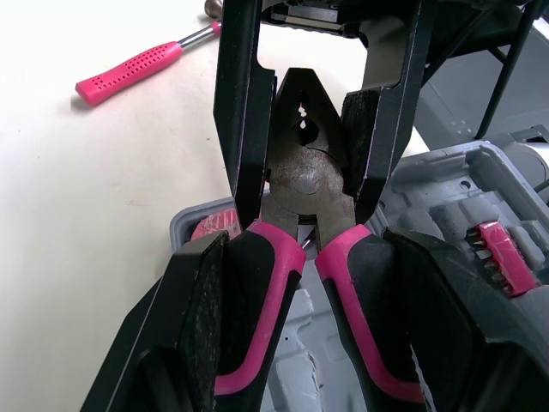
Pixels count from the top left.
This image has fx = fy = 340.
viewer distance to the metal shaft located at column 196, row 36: 331 millimeters
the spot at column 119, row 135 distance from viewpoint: 273 millimeters
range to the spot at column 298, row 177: 95 millimeters
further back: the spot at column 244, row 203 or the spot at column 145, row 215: The spot at column 145, row 215
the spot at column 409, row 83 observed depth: 89 millimeters
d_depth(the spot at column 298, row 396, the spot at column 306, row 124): 68 millimeters
